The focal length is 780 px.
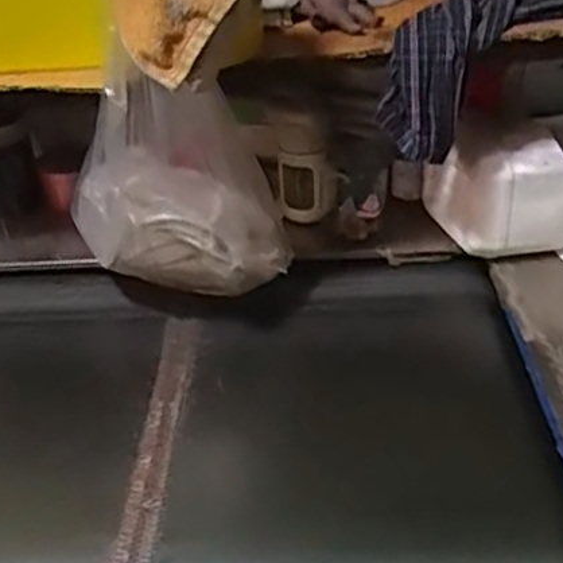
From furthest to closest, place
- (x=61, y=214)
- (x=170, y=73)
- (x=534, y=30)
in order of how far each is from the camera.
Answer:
(x=61, y=214), (x=534, y=30), (x=170, y=73)

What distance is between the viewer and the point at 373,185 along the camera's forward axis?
1.00 metres

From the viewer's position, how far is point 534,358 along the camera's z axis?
2.661 ft

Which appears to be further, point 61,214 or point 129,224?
point 61,214

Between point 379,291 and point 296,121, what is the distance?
0.853ft

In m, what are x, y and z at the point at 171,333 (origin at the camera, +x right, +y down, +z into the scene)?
(-0.123, 0.058, 0.879)

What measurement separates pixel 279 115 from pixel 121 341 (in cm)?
35.0

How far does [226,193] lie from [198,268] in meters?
0.09

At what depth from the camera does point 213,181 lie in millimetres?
840

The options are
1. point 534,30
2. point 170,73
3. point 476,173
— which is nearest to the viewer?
point 170,73

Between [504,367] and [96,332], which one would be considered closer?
[504,367]

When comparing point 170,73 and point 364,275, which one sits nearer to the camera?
point 170,73

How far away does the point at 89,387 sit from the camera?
94.2 centimetres

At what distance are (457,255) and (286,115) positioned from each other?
282 millimetres

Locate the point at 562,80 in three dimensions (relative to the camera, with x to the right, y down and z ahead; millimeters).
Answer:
(389, -279, 1082)

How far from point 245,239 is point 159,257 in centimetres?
9.7

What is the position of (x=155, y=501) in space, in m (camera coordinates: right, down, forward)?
(-0.108, 0.187, 0.678)

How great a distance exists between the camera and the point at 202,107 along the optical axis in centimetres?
76.5

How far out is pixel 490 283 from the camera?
93.3cm

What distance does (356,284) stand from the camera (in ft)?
3.12

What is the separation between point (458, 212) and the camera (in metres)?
0.95

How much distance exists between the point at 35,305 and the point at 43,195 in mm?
198

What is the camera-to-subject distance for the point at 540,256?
95.2 centimetres
